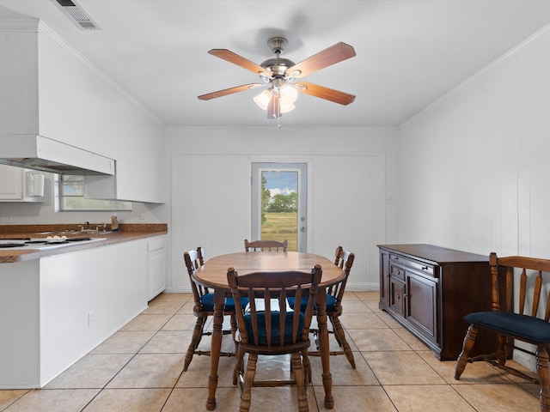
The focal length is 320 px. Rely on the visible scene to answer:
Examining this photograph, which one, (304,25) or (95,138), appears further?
(95,138)

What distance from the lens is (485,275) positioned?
2.67 meters

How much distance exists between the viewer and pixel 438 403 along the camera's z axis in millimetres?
2076

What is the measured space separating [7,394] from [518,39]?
4455 millimetres

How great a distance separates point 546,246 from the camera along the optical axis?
2.36 m

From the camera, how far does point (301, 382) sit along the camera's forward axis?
1862mm

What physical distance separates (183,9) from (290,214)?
11.0 feet

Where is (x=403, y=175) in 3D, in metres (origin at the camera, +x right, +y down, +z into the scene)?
(1.91, -0.45, 4.83)

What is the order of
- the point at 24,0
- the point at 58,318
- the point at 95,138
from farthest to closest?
the point at 95,138 > the point at 58,318 > the point at 24,0

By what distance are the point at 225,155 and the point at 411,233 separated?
292cm

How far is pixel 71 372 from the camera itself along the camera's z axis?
2.48 meters

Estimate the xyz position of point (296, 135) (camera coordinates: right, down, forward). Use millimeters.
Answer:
(322, -1085, 4969)

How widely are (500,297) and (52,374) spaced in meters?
3.49

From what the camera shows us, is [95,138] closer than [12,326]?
No

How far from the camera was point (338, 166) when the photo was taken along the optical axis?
4.97 m

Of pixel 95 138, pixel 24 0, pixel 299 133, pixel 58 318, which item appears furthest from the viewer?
pixel 299 133

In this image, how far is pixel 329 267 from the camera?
2.50m

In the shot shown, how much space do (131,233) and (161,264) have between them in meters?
0.67

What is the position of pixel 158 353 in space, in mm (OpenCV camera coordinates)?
(-1013, 1282, 2824)

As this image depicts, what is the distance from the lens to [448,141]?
142 inches

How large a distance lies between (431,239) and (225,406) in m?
3.04

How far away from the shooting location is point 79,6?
6.75 ft

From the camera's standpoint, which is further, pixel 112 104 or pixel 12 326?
pixel 112 104
